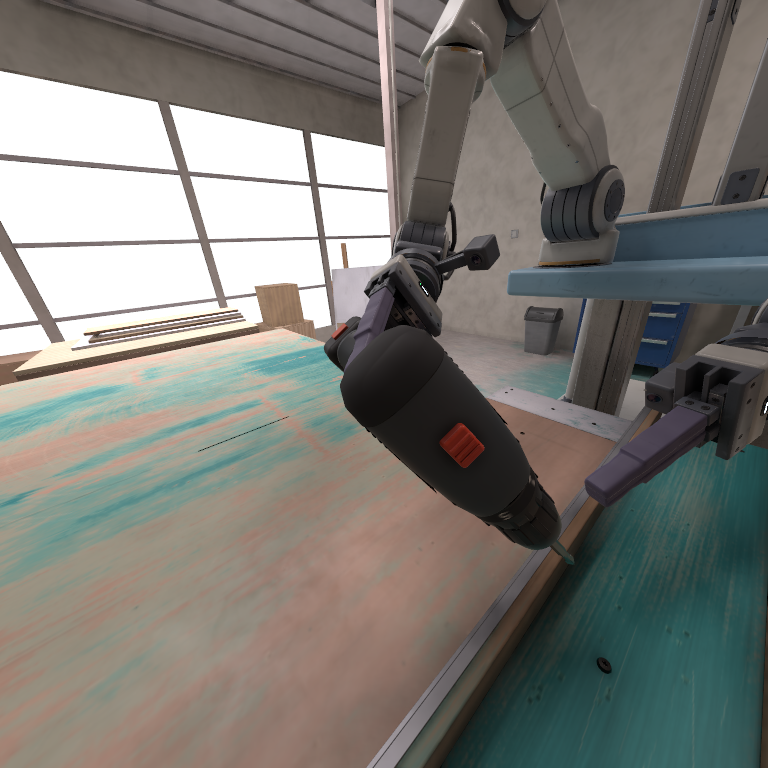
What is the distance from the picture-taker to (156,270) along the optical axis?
287.6 centimetres

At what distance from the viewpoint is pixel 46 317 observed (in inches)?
97.37

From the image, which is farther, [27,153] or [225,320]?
[27,153]

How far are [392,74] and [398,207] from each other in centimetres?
80.4

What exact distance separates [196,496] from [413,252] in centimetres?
43.6

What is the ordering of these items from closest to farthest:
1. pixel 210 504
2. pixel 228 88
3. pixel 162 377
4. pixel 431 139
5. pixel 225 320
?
1. pixel 431 139
2. pixel 210 504
3. pixel 162 377
4. pixel 225 320
5. pixel 228 88

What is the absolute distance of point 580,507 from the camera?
0.913ft

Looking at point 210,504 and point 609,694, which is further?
point 210,504

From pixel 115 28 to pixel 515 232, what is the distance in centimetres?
396.0

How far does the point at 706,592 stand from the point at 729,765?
0.377 feet

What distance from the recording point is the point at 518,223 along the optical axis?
320.3 cm

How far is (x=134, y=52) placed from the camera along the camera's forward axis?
238.6 cm

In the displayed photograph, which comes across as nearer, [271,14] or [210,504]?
[210,504]

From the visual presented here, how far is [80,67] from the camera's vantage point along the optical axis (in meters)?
2.238

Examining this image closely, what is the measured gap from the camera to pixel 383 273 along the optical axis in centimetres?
26.9

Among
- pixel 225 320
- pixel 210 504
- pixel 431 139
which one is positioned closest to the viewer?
pixel 431 139

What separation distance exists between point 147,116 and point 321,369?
3.508 meters

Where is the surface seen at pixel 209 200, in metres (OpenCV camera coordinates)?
(-1.839, -1.934, 2.989)

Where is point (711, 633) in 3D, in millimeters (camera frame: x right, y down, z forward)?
(245, 186, 212)

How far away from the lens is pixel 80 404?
29.55 inches

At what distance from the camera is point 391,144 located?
7.034 ft

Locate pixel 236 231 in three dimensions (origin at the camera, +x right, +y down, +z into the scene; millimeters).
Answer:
(-1669, -1726, 3211)

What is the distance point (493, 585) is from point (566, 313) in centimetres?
354.6
